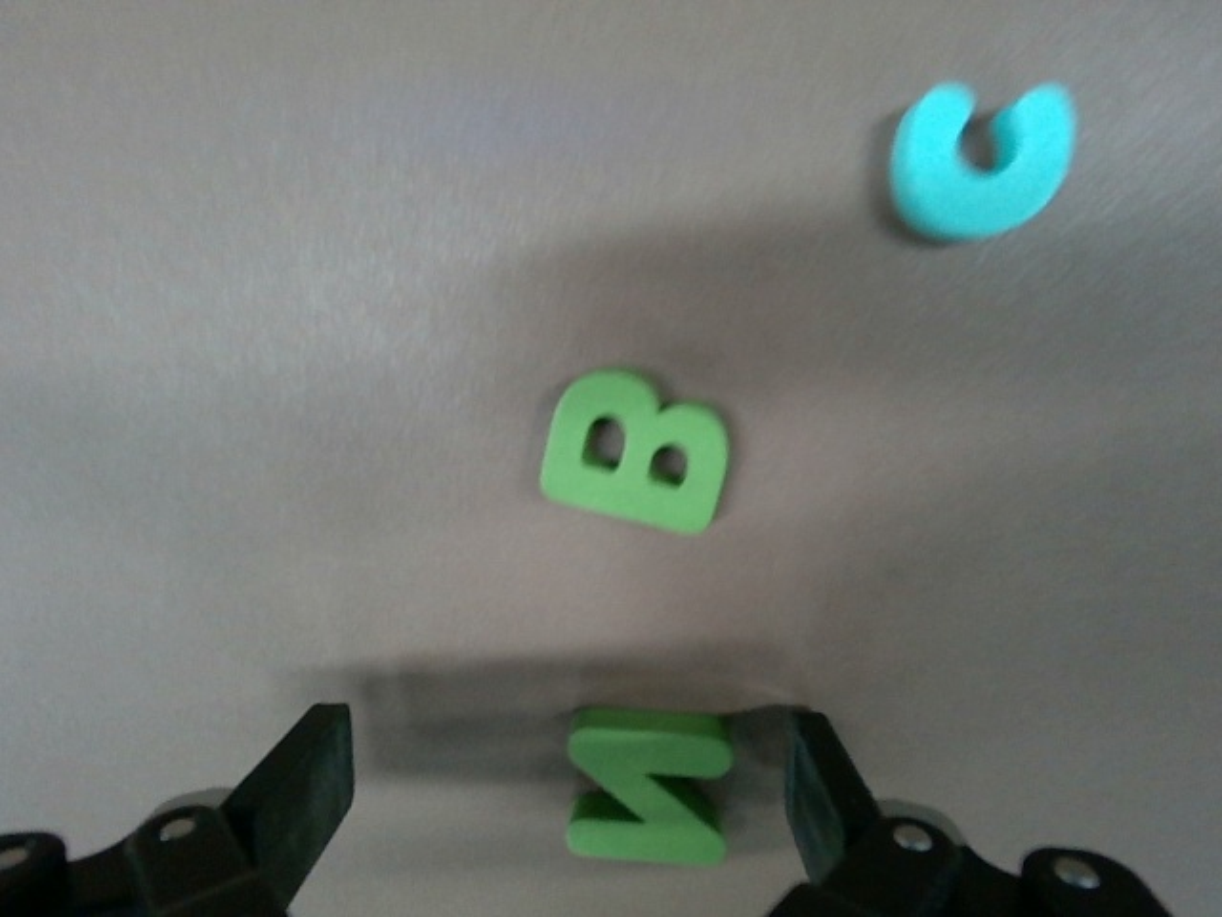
(1) How much jaw opening does the small green letter located at [631, 488] require (inches)? Digits only.
Solution: 1.2
(2) Work out how far the small green letter located at [631, 488] is from the camera's viewpoint. In inches, please. Digits only.
Solution: 5.1
